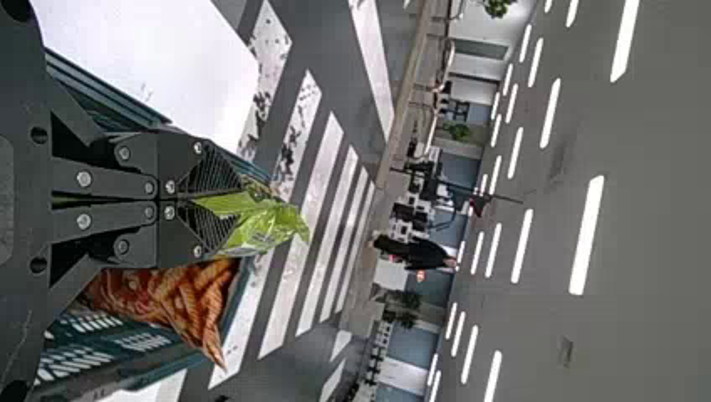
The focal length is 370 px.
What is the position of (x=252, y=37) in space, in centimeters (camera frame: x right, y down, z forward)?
(-53.2, -83.4, 186.3)

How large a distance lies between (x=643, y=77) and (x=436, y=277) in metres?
11.850

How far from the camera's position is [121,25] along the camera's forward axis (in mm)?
342

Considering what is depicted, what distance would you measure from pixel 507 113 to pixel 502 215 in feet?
13.810

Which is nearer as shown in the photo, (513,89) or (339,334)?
(339,334)

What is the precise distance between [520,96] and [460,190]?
5360 millimetres

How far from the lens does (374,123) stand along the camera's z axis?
516.7 cm

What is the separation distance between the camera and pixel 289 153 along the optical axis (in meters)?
2.659

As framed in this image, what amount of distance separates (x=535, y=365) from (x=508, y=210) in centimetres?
420.7

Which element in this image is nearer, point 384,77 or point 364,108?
point 364,108

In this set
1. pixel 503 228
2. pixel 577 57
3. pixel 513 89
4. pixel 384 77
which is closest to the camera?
pixel 384 77

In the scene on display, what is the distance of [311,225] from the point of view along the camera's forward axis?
3549 millimetres

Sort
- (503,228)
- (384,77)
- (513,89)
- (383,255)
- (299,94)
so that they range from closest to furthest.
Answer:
(299,94)
(384,77)
(503,228)
(383,255)
(513,89)

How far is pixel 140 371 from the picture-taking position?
286mm

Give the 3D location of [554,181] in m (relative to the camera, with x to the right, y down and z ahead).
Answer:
(2.944, -0.261, 5.367)

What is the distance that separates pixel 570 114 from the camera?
213.25 inches

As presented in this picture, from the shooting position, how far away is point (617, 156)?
3.612m

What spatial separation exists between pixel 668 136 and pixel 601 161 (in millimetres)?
1144

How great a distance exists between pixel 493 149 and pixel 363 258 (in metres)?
7.116

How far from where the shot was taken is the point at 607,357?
113.40 inches

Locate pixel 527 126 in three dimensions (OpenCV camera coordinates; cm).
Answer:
(392.0, -166.8, 827.1)

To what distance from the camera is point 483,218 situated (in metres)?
10.750
